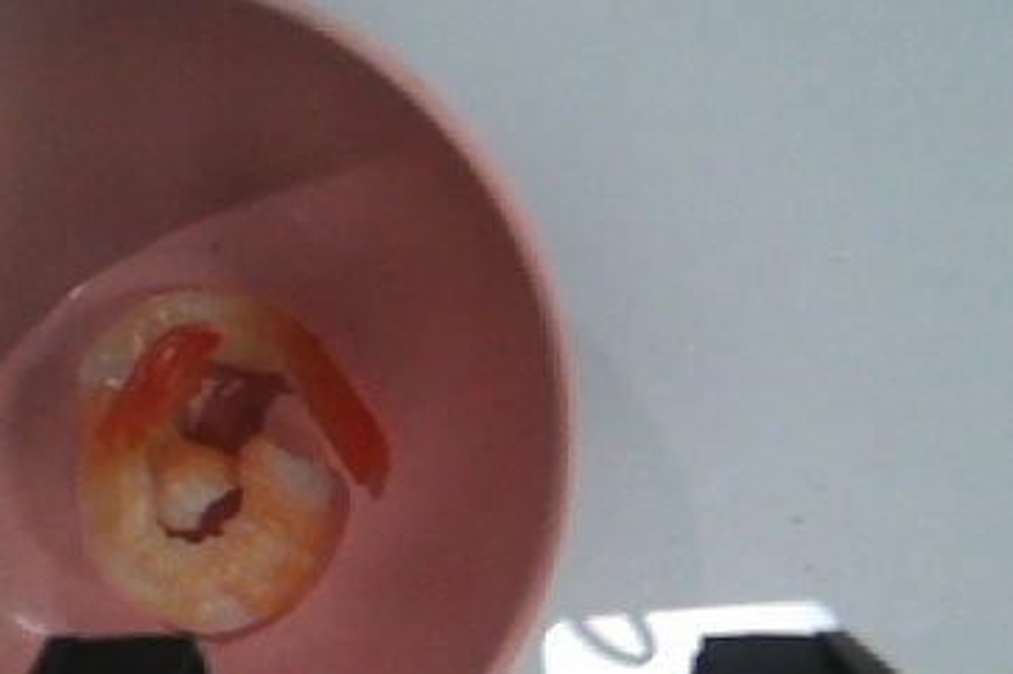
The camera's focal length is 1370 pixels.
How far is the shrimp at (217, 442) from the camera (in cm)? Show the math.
True size: about 5.5 cm
Endpoints: (113, 585), (301, 328)
Apparent size = sqrt((301 - 113)^2 + (585 - 328)^2) = 318 px
Distance = focal length * true size / apparent size = 1370 * 5.5 / 318 = 23.7 cm
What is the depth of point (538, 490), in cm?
20.0
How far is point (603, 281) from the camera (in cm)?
25.8
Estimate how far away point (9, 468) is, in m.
0.245
